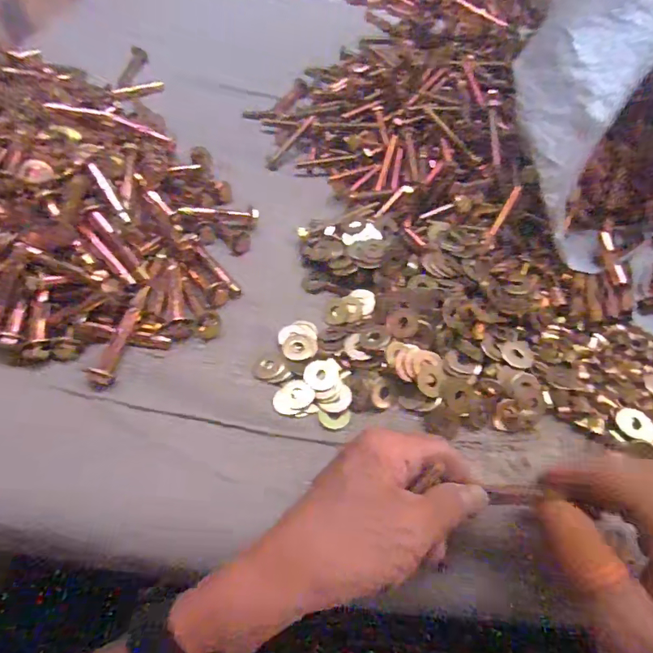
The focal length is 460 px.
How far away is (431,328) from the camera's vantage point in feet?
1.01

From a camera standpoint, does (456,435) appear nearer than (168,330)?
Yes

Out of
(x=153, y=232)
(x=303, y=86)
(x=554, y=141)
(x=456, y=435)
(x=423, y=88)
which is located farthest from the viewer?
(x=303, y=86)

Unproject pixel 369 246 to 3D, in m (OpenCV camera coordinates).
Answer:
(0.032, -0.061, 0.350)

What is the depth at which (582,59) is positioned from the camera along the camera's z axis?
1.038ft

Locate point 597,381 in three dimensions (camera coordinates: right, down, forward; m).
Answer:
(0.181, 0.037, 0.307)

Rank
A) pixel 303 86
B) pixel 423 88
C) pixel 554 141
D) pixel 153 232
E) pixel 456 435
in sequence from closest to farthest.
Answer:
1. pixel 456 435
2. pixel 554 141
3. pixel 153 232
4. pixel 423 88
5. pixel 303 86

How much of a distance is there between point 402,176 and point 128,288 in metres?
0.24

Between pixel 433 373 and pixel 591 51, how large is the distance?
24.6cm

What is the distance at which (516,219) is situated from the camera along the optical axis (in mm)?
360

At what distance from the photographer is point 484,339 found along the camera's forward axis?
0.31 meters

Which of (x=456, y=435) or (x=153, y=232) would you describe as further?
(x=153, y=232)

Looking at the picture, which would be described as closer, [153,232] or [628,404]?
[628,404]

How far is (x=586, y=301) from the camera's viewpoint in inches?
13.47

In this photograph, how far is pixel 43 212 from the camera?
0.31 m

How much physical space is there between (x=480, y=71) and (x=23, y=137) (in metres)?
0.40

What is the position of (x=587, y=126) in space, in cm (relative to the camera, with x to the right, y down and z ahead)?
(17.3, -13.2, 30.4)

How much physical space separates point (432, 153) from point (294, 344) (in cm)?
20.8

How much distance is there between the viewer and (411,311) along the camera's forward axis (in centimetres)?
31.0

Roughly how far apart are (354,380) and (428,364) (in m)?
0.05

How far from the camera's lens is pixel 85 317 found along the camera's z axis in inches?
12.25

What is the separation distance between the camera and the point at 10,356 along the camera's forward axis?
0.30m

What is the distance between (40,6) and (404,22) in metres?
0.45
